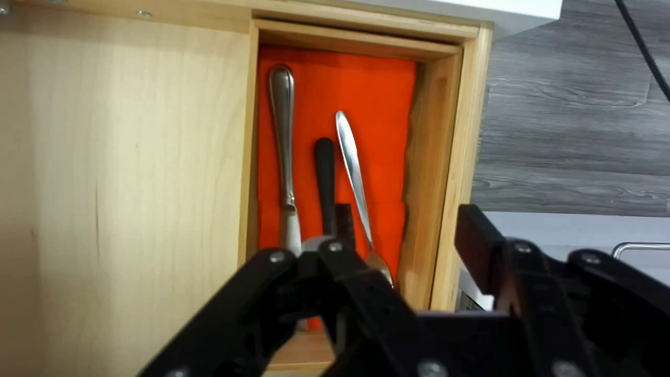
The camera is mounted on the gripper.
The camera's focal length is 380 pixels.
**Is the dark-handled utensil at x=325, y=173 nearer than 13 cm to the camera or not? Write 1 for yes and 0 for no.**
0

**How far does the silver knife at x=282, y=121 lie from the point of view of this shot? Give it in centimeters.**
30.8 cm

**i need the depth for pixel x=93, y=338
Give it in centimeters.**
32.9 cm

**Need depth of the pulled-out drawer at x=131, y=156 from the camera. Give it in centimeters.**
30.9 cm

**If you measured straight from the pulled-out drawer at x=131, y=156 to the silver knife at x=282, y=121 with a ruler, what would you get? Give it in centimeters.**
12.5 cm

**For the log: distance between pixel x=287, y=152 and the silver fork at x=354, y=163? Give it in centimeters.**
5.8 cm

